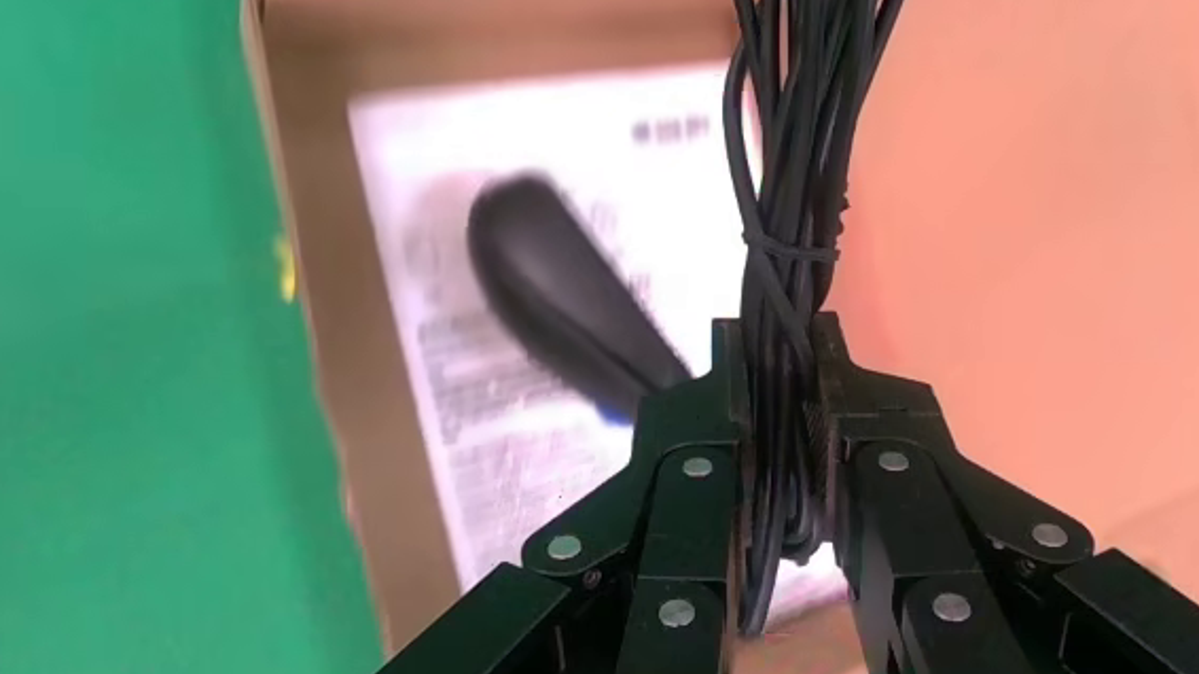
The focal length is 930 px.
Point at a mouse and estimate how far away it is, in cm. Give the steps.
Location: (558, 280)
Edges: (513, 337), (613, 263)
Apparent size = √((613 - 513)² + (337 - 263)²) = 124 px
True size ≈ 4.2 cm
Distance = focal length × true size / apparent size = 930 × 4.2 / 124 = 31.5 cm
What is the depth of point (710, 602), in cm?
9.0
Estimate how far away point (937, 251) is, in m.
0.347
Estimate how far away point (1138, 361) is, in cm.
39.3
